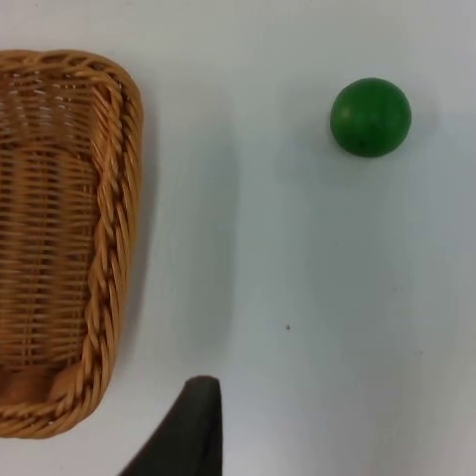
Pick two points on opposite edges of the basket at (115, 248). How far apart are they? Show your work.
True size ≈ 19.6 cm
Edge pixels: (37, 52), (37, 438)
Size in the image = 438 - 52 = 386 px
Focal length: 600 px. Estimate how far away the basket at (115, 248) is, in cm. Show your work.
Depth = focal length × true size / size in the image = 600 × 19.6 / 386 = 30.5 cm
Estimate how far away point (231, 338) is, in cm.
33.9
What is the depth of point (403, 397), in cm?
32.8
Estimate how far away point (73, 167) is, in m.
0.353
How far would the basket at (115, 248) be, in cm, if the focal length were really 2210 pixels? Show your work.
Depth = focal length × true size / size in the image = 2210 × 19.6 / 386 = 112.2 cm
